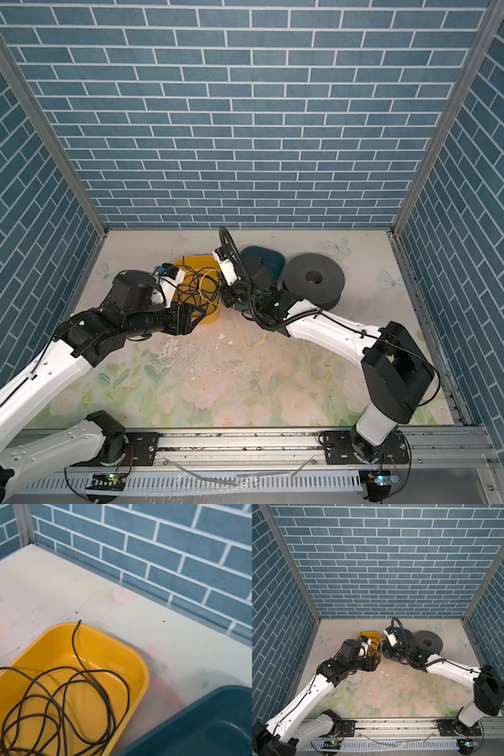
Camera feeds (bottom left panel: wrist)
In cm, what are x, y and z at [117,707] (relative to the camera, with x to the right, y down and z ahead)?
(-1.4, 10.5, 35.2)

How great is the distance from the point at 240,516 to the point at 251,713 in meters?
0.265

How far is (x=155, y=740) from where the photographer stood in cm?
28.3

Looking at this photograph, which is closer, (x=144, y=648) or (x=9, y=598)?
(x=144, y=648)

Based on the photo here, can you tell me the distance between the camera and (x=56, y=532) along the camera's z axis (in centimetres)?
63.2

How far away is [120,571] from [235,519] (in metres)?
0.246

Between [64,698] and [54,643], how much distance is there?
9.5 centimetres

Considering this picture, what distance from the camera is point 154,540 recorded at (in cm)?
50.5

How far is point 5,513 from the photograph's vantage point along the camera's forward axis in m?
0.601

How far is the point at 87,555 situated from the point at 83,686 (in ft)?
1.185

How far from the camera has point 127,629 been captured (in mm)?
466

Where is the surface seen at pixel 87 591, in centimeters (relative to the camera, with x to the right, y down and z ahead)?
(-8.6, -7.6, 52.7)

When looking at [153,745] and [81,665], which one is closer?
[153,745]

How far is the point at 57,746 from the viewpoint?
29.3 cm

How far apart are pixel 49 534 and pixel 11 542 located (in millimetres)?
118

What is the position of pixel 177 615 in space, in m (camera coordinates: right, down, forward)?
(0.094, -0.024, 0.510)

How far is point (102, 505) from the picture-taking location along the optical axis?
1.707 feet

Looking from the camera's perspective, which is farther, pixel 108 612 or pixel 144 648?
pixel 108 612

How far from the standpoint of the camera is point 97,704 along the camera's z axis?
13.79 inches

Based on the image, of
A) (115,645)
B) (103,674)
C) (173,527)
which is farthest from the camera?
(173,527)

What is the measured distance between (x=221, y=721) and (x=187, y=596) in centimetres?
24.8

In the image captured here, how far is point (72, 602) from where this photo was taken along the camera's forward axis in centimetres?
49.9

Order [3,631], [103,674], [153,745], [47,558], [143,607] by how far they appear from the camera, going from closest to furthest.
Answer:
1. [153,745]
2. [103,674]
3. [3,631]
4. [143,607]
5. [47,558]
